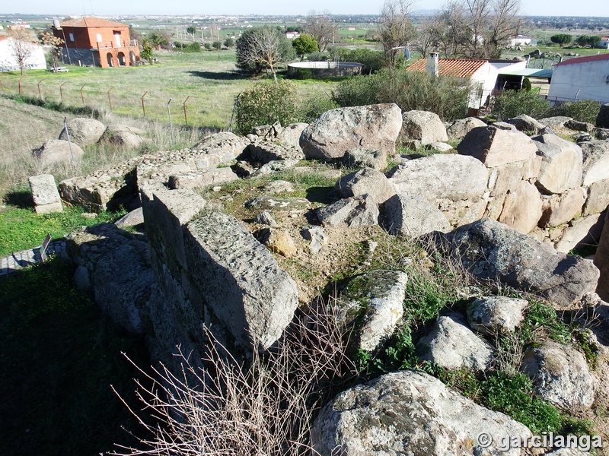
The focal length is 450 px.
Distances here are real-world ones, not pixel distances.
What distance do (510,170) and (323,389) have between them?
4.67 m

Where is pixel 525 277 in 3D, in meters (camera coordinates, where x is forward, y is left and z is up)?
(3.44, -1.70, -0.38)

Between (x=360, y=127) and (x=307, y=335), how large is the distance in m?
4.18

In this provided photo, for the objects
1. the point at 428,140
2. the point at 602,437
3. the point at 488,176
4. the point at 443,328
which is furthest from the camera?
the point at 428,140

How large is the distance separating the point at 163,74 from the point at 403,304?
40.7m

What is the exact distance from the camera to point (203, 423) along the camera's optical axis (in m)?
2.57

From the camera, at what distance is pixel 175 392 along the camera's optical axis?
14.1 feet

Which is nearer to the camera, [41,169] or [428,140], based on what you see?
[428,140]

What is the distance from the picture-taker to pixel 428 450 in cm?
209

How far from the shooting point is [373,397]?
7.70ft

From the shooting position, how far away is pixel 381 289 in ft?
10.4

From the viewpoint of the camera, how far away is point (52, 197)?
994 centimetres

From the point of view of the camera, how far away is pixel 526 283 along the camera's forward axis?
343 centimetres

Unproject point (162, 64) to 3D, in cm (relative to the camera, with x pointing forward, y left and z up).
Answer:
(4912, 1553, 1795)

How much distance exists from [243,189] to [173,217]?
4.44ft

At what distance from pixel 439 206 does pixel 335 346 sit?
10.3ft

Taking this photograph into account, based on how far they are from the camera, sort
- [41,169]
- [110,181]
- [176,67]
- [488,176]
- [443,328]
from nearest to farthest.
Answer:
[443,328] < [488,176] < [110,181] < [41,169] < [176,67]

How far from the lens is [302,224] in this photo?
169 inches

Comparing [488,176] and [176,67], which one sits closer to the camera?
[488,176]

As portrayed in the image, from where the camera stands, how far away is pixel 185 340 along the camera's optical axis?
438 centimetres

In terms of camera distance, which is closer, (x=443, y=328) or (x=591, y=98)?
(x=443, y=328)

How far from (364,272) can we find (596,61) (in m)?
25.9

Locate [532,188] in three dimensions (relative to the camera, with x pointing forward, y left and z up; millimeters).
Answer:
(6613, -3358, 589)
